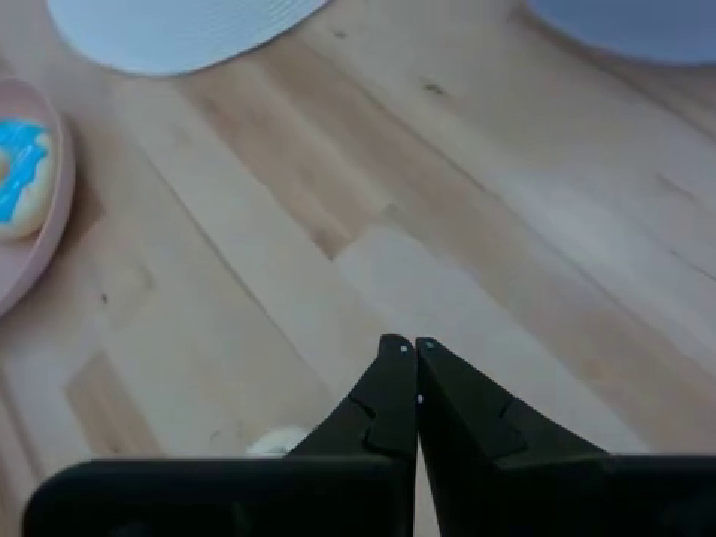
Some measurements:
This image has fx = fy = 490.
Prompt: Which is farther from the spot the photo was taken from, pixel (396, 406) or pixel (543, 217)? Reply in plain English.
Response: Pixel (543, 217) is more distant.

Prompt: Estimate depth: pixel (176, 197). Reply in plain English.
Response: Roughly 302 millimeters.

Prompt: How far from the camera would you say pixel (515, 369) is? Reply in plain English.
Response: Looks like 208 millimeters.

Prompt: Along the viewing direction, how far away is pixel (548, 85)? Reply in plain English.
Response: 234 millimeters, roughly.

